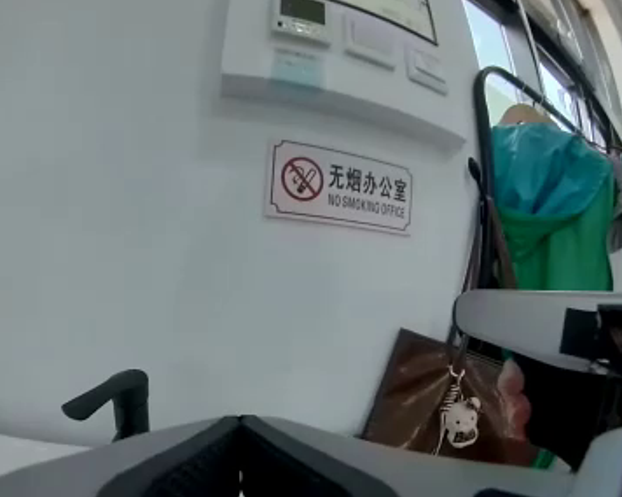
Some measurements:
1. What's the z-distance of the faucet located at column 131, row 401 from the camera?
The camera is 20.8 cm from the faucet located at column 131, row 401.
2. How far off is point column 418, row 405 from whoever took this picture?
Around 40.1 cm.
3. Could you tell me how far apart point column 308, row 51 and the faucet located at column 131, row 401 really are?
~50.1 cm
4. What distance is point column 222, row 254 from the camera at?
Somewhere near 34.8 cm.
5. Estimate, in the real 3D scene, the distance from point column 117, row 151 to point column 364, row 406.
About 57.7 cm.
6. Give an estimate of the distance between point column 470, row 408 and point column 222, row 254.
That's roughly 45.3 cm.
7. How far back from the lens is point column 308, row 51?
34.4 cm.
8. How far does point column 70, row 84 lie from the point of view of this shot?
Depth: 25.2 cm.
